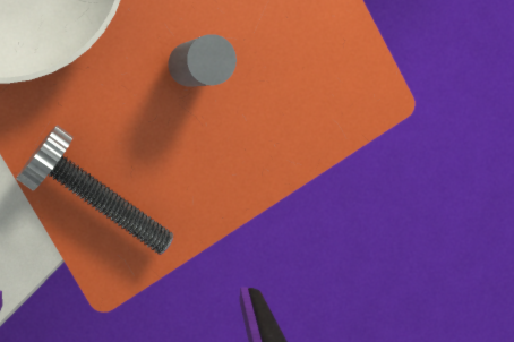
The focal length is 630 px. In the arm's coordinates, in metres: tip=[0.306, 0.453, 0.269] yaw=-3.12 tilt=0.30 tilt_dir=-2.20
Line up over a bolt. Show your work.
Bolt: at (91, 190)
Going straight down, the gripper lands at: (77, 187)
Error right in the picture ≈ 0.008 m
Error up in the picture ≈ -0.002 m
Picture right, in the arm's axes = (cos(yaw), sin(yaw)) = (cos(-3.12), sin(-3.12)) = (-1.000, -0.022)
Picture up, in the arm's axes = (-sin(yaw), cos(yaw)) = (0.022, -1.000)
Move = error right × picture right + error up × picture up = 0.008 × (-1.000, -0.022) + (-0.002) × (0.022, -1.000) = (-0.008, 0.002) m
New position = tip + move = (0.306, 0.453) + (-0.008, 0.002) = (0.298, 0.455) m
Length of the move = √((-0.008)² + 0.002²) = 0.008 m
Already lined up (within 0.02 m)? 0.008 < 0.02, so yes
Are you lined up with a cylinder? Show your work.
Cylinder: at (203, 61)
Going straight down, the gripper lands at: (77, 187)
Error right in the picture ≈ 0.068 m
Error up in the picture ≈ 0.072 m
Picture right, in the arm's axes = (cos(yaw), sin(yaw)) = (cos(-3.12), sin(-3.12)) = (-1.000, -0.022)
Picture up, in the arm's axes = (-sin(yaw), cos(yaw)) = (0.022, -1.000)
Move = error right × picture right + error up × picture up = 0.068 × (-1.000, -0.022) + 0.072 × (0.022, -1.000) = (-0.066, -0.073) m
New position = tip + move = (0.306, 0.453) + (-0.066, -0.073) = (0.240, 0.380) m
Length of the move = √((-0.066)² + (-0.073)²) = 0.098 m
Lined up (within 0.02 m)? 0.098 ≥ 0.02, so no
